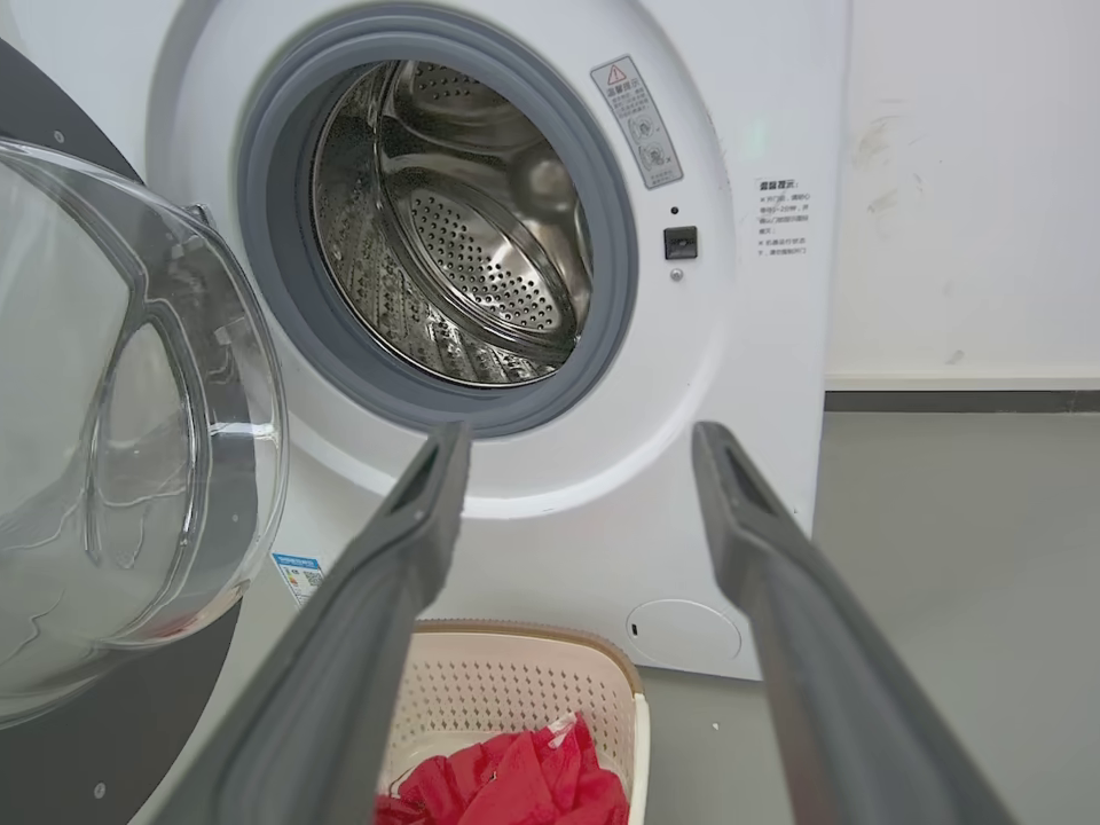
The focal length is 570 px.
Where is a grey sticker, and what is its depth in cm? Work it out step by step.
Location: (617, 76)
Opposite edges: (609, 62), (668, 182)
Size in pixels = sqrt((668 - 609)^2 + (182 - 62)^2) = 134 px
True size ≈ 8.1 cm
Distance = focal length * true size / size in pixels = 570 * 8.1 / 134 = 34.5 cm
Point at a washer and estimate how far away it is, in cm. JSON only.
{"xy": [515, 185], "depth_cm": 78.6}
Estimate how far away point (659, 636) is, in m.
0.589
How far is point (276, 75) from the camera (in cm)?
40.9
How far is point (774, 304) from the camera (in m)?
0.380
